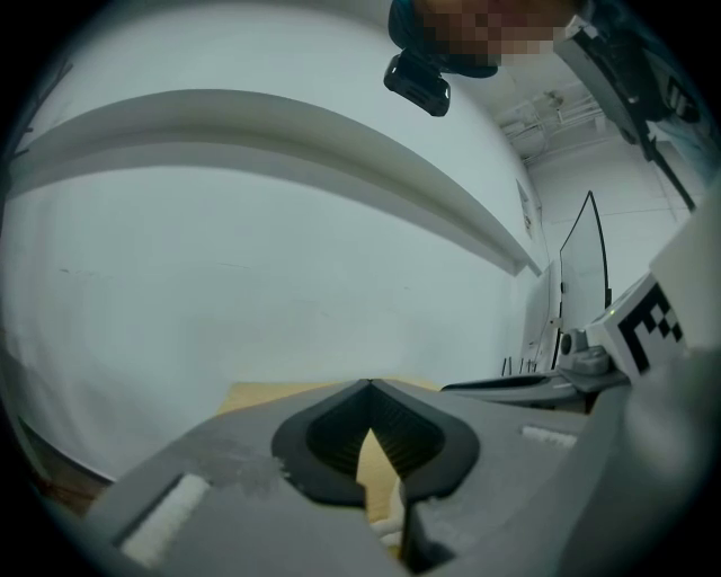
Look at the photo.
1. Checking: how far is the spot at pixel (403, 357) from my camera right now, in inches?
Roughly 24.0 in
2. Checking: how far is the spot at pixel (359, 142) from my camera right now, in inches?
Roughly 16.6 in
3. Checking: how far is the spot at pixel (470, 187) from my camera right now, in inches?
Roughly 22.7 in
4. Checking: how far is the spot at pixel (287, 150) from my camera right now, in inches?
Roughly 16.4 in
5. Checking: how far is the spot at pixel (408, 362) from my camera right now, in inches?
Roughly 24.4 in
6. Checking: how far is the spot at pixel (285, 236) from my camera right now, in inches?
Roughly 16.9 in
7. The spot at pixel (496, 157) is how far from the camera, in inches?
Roughly 32.1 in
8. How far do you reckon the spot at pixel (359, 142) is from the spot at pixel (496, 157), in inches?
Roughly 44.4 in
